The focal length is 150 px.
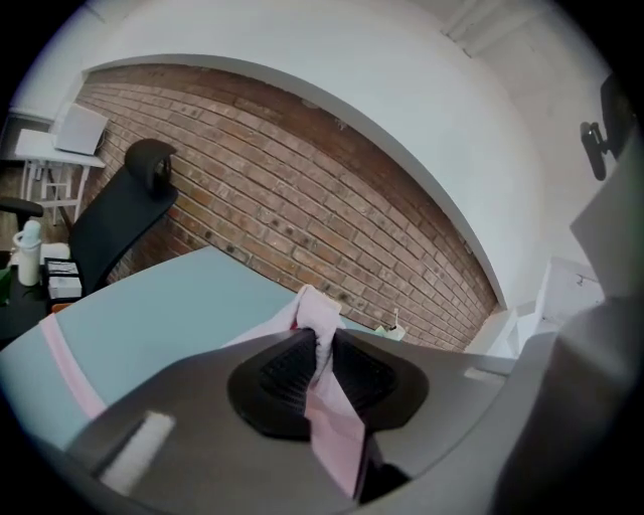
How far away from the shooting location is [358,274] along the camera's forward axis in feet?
2.06

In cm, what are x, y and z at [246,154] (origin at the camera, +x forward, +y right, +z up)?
(47.1, -27.9, 37.8)

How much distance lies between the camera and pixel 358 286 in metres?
0.64

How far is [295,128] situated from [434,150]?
0.53 m

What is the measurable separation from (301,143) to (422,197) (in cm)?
56.5

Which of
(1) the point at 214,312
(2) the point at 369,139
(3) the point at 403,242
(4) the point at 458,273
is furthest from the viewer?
(4) the point at 458,273

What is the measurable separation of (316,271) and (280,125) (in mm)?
592

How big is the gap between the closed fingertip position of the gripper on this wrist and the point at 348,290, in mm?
547

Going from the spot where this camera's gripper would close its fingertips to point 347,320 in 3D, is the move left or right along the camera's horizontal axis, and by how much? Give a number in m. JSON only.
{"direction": "right", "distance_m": 0.113}

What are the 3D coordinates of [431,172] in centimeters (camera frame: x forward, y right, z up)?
(43.3, 39.4, 29.7)

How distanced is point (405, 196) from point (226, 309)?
75.0 cm

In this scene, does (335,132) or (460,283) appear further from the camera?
(460,283)

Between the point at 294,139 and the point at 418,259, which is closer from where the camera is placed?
the point at 294,139

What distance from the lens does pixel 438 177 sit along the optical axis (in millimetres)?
439

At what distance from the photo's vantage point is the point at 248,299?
404mm

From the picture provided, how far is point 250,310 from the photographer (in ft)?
1.21

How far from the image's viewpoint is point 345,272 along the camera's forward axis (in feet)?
2.02

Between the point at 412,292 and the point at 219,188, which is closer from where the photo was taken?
the point at 219,188

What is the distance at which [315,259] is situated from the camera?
588 mm

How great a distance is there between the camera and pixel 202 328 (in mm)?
236

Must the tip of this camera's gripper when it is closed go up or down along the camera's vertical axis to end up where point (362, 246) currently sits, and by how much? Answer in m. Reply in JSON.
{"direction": "up", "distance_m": 0.088}

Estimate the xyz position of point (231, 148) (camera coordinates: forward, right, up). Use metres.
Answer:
(0.457, -0.338, 0.408)

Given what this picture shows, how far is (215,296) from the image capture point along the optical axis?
332 mm

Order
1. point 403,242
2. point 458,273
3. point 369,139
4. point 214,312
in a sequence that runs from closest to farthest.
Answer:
point 214,312 < point 369,139 < point 403,242 < point 458,273

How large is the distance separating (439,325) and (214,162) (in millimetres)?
1474

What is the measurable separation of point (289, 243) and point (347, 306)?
1.224ft

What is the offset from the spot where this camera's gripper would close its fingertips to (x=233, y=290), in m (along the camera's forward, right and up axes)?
(0.288, -0.259, -0.048)
